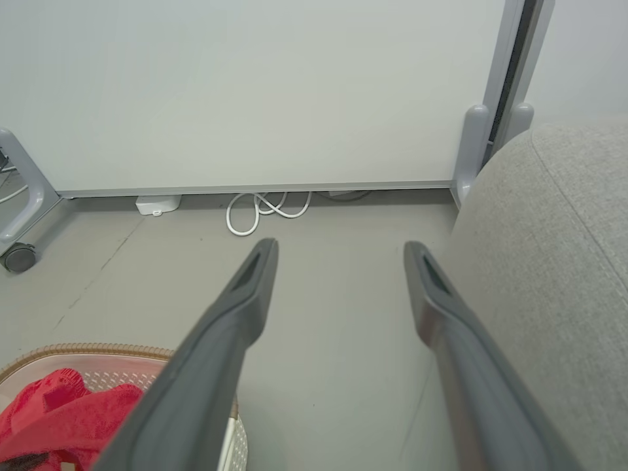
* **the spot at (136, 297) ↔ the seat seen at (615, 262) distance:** 69.6 centimetres
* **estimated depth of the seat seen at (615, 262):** 16.3 centimetres
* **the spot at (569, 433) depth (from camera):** 15.2 centimetres
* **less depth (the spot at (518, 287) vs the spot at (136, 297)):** the spot at (518, 287)
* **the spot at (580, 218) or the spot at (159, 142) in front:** the spot at (580, 218)
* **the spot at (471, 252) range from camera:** 31.6 centimetres
